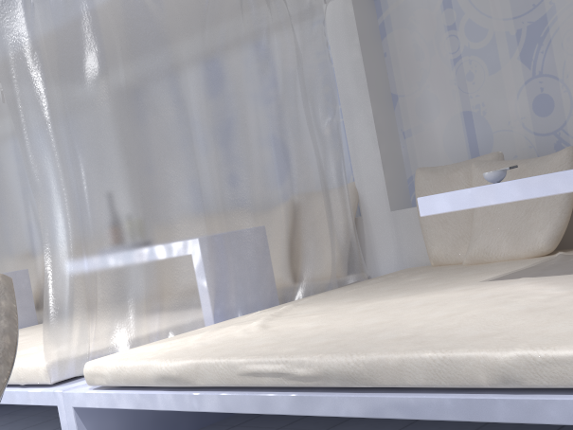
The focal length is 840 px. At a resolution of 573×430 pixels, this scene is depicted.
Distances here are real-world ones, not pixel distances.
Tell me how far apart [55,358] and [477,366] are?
1.76 metres

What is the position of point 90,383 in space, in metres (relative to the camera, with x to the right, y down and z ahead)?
(-0.67, 0.58, 2.89)

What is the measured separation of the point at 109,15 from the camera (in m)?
3.36

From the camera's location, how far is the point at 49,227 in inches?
123

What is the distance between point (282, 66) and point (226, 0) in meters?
0.42

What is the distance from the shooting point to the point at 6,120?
5419 mm

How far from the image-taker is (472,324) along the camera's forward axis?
215cm

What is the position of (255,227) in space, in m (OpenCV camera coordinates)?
(-0.14, 0.06, 3.81)

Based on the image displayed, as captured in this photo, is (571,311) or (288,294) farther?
(288,294)

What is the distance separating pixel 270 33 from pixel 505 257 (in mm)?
1507

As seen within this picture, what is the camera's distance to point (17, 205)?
17.7 feet

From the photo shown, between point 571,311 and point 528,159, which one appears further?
point 528,159

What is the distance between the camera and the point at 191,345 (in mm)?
2776

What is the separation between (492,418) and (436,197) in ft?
3.60

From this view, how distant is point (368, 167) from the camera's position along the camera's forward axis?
449 centimetres

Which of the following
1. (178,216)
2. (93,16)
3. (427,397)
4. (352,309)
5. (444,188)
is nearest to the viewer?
(427,397)

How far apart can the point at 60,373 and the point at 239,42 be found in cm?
171

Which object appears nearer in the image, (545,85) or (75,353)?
(75,353)

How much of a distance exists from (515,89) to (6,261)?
3.25 meters

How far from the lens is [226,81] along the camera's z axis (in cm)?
381

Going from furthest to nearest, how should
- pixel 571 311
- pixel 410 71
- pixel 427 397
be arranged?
pixel 410 71, pixel 571 311, pixel 427 397

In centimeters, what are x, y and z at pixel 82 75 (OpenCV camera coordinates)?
(-78, -54, 325)

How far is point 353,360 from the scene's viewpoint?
2.07m
